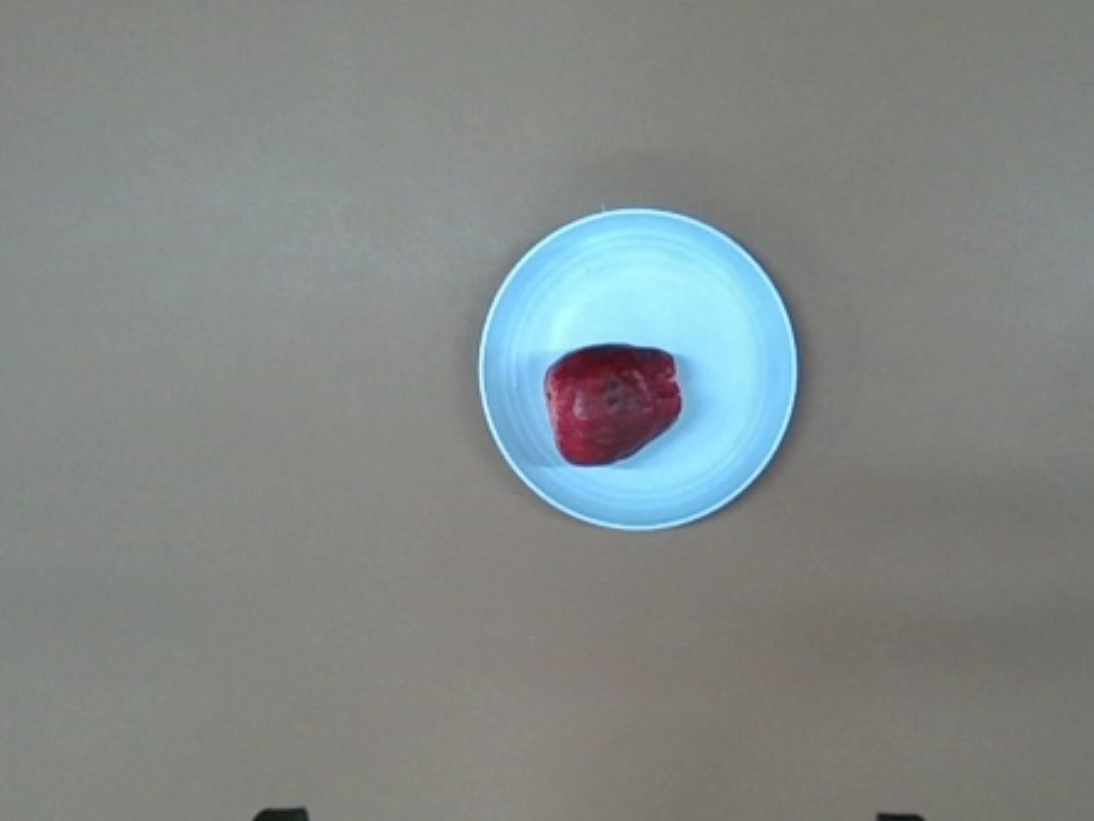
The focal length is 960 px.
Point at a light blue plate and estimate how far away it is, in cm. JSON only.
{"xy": [635, 276], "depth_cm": 59.8}
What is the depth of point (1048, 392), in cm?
60.5
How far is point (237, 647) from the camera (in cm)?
65.8
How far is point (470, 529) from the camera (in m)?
0.637
